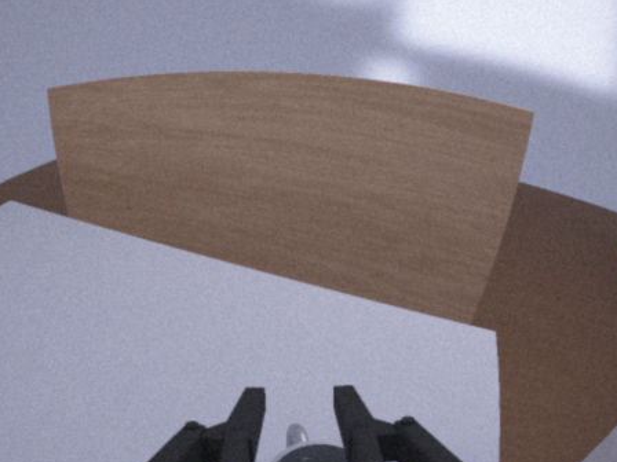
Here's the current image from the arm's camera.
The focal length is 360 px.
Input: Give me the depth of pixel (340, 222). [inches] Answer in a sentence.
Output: It's 26.9 inches away.
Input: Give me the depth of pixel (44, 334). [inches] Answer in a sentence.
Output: It's 14.7 inches away.
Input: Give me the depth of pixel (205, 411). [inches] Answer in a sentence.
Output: It's 12.4 inches away.
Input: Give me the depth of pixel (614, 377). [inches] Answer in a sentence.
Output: It's 48.6 inches away.
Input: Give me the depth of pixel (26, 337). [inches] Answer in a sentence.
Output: It's 14.3 inches away.
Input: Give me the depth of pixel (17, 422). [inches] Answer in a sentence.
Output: It's 10.0 inches away.
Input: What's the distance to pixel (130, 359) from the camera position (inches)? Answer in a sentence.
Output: Pixel (130, 359) sits about 14.3 inches away.
